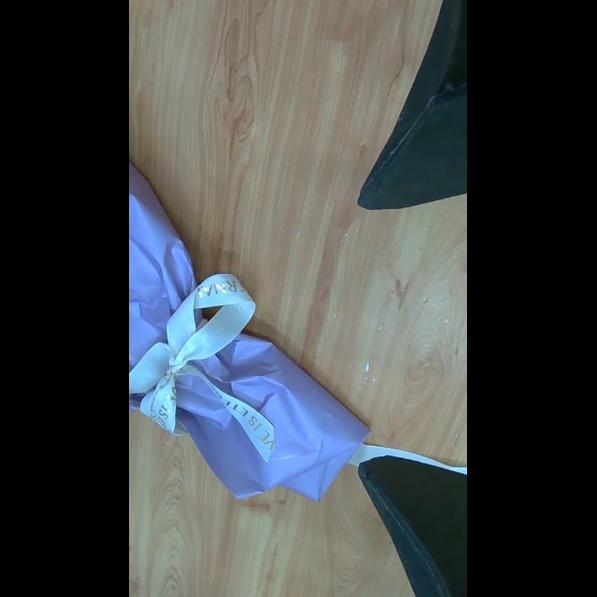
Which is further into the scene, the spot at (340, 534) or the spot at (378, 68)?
The spot at (340, 534)

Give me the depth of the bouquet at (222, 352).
35.4 cm

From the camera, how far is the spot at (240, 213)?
36.5 cm

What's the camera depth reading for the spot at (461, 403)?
34.8 cm

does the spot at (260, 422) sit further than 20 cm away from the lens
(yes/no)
Yes

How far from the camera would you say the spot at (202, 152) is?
36.3 cm

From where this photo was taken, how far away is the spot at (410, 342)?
34.9 cm

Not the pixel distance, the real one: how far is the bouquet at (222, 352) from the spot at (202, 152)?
16.6 cm

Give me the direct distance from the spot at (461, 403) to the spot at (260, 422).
17.2 cm

